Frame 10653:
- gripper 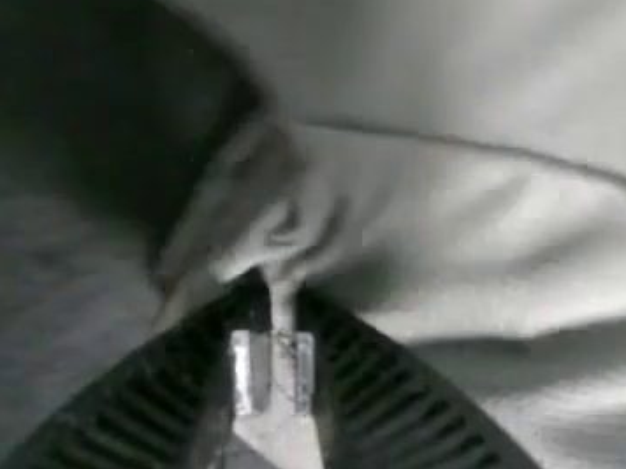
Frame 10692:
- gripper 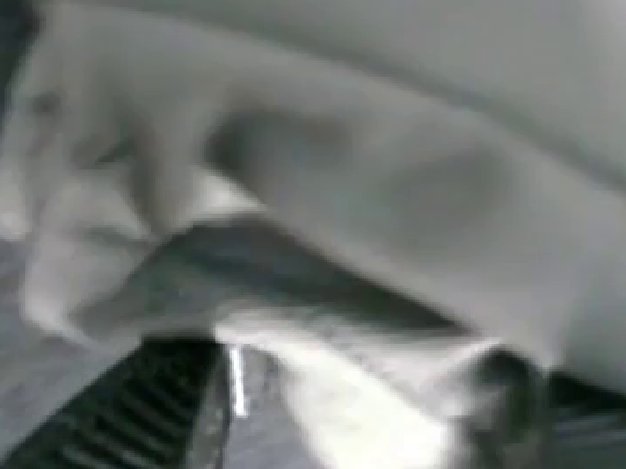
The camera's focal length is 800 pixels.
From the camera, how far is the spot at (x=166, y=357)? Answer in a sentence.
The spot at (x=166, y=357) appears at a camera distance of 106 mm.

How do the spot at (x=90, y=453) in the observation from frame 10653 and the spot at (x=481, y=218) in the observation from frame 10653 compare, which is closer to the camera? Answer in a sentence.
Depth-wise, of the spot at (x=90, y=453) in the observation from frame 10653 and the spot at (x=481, y=218) in the observation from frame 10653, the nearer is the spot at (x=90, y=453) in the observation from frame 10653.

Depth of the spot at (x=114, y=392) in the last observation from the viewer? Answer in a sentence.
The distance from the camera to the spot at (x=114, y=392) in the last observation is 101 mm.

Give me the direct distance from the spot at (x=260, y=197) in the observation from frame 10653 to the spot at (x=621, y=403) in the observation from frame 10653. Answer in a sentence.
In the real scene, the spot at (x=260, y=197) in the observation from frame 10653 and the spot at (x=621, y=403) in the observation from frame 10653 are separated by 74 mm, point to point.

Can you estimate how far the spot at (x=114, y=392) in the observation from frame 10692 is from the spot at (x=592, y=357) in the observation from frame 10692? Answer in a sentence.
Between the spot at (x=592, y=357) in the observation from frame 10692 and the spot at (x=114, y=392) in the observation from frame 10692, the distance is 59 mm.

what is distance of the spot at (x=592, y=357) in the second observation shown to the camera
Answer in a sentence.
The spot at (x=592, y=357) in the second observation shown has a depth from the camera of 100 mm.

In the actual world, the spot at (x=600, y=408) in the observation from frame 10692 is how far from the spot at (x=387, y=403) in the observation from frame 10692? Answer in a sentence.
Measured in 3D, the distance from the spot at (x=600, y=408) in the observation from frame 10692 to the spot at (x=387, y=403) in the observation from frame 10692 is 26 mm.

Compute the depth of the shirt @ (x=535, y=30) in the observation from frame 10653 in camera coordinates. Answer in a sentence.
The shirt @ (x=535, y=30) in the observation from frame 10653 is at a depth of 127 mm.

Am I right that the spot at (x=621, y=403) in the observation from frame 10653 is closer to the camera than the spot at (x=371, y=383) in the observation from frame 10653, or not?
nope

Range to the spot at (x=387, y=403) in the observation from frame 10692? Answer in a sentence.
The depth at the spot at (x=387, y=403) in the observation from frame 10692 is 104 mm.

